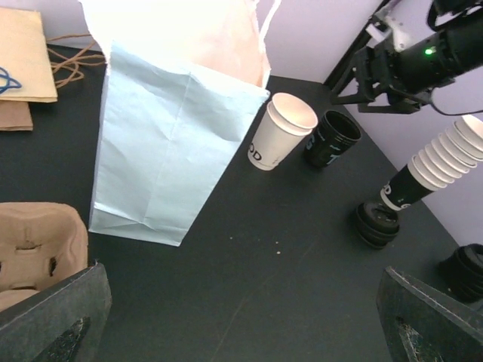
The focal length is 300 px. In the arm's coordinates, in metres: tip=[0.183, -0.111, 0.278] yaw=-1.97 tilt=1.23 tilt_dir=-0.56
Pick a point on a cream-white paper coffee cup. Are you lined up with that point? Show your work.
Cream-white paper coffee cup: pixel (289, 120)
Where the gripper would land if lowered vertically: below the image
Error right in the image ≈ 0.140 m
Error up in the image ≈ 0.354 m
Image right, in the arm's axes = (cos(yaw), sin(yaw)) = (cos(-1.97), sin(-1.97)) = (-0.389, -0.921)
Image up, in the arm's axes = (-sin(yaw), cos(yaw)) = (0.921, -0.389)
Move = error right × image right + error up × image up = 0.140 × (-0.389, -0.921) + 0.354 × (0.921, -0.389) = (0.272, -0.267) m
New position = tip + move = (0.183, -0.111) + (0.272, -0.267) = (0.455, -0.378) m
Distance to move = √(0.272² + (-0.267)²) = 0.381 m
Lined up (within 0.02 m)? 0.381 ≥ 0.02, so no
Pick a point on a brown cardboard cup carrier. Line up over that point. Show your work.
Brown cardboard cup carrier: pixel (42, 234)
Where the gripper would land if lowered vertically: below the image
Error right in the image ≈ -0.123 m
Error up in the image ≈ 0.127 m
Image right, in the arm's axes = (cos(yaw), sin(yaw)) = (cos(-1.97), sin(-1.97)) = (-0.389, -0.921)
Image up, in the arm's axes = (-sin(yaw), cos(yaw)) = (0.921, -0.389)
Move = error right × image right + error up × image up = -0.123 × (-0.389, -0.921) + 0.127 × (0.921, -0.389) = (0.165, 0.064) m
New position = tip + move = (0.183, -0.111) + (0.165, 0.064) = (0.348, -0.047) m
Distance to move = √(0.165² + 0.064²) = 0.177 m
Lined up to begin with (within 0.02 m)? 0.177 ≥ 0.02, so no
